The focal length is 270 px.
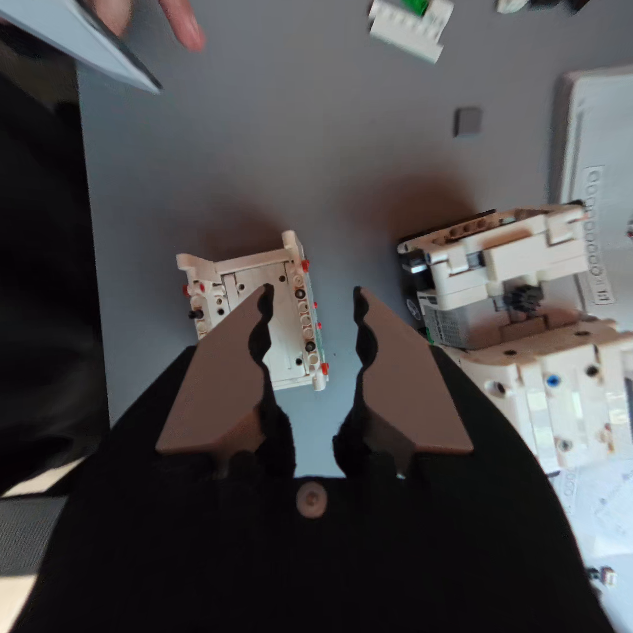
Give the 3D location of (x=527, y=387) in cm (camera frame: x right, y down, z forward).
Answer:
(9.2, 3.1, 11.5)

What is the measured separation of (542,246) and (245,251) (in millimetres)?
180

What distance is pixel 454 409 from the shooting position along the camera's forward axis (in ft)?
0.232

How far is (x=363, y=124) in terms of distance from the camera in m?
0.187

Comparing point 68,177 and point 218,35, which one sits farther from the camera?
point 68,177

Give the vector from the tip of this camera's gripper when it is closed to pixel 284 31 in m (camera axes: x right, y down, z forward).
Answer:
(-0.021, -0.176, 0.025)

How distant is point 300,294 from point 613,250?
0.726 ft

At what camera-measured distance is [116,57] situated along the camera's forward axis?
0.302 ft

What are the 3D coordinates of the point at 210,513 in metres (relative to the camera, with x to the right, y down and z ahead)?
(-0.019, 0.035, 0.048)

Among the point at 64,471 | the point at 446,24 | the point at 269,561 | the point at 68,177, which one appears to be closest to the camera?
the point at 269,561

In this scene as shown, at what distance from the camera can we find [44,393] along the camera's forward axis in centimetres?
22.3

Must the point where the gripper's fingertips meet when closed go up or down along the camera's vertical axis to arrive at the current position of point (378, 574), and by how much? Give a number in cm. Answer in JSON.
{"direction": "down", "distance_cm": 5.5}

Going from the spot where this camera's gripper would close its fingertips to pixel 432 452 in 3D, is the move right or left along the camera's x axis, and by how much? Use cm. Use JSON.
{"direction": "right", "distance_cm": 2.8}

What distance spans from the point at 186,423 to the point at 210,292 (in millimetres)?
139

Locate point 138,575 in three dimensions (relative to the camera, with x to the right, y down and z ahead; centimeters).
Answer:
(-2.7, 4.0, 4.1)

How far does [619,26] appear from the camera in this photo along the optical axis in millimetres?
170

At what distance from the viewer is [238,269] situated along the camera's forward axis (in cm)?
19.6

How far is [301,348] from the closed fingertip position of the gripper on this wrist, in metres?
0.065

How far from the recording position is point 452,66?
0.585ft

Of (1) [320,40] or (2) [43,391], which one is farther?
(2) [43,391]

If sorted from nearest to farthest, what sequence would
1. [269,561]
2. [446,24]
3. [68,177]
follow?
[269,561] → [446,24] → [68,177]

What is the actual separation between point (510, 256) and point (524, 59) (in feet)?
0.521

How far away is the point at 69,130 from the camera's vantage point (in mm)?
215

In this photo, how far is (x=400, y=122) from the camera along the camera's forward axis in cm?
18.6

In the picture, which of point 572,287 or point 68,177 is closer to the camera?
point 572,287

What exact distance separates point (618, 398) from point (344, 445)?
0.173 meters

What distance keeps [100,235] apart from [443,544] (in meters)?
0.270
